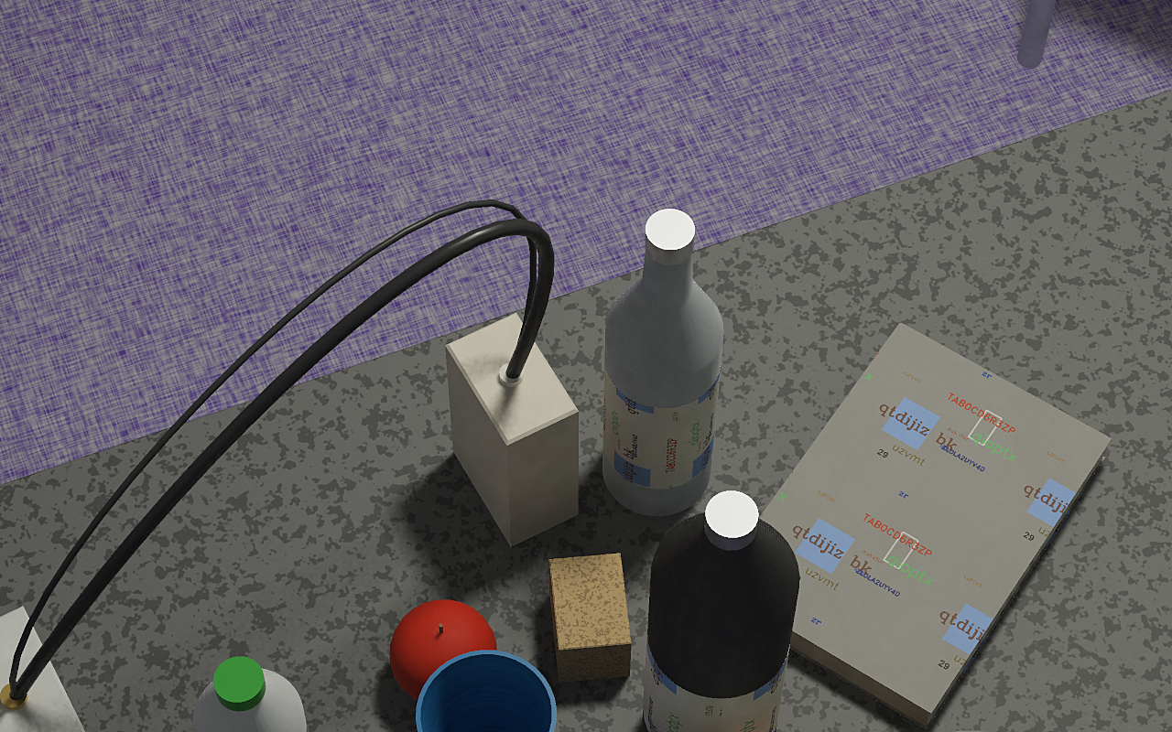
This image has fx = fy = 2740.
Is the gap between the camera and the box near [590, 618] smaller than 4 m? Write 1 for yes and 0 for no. 1
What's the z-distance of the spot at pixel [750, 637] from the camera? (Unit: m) about 1.59 m
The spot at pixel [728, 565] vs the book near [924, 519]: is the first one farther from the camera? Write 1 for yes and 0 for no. 0
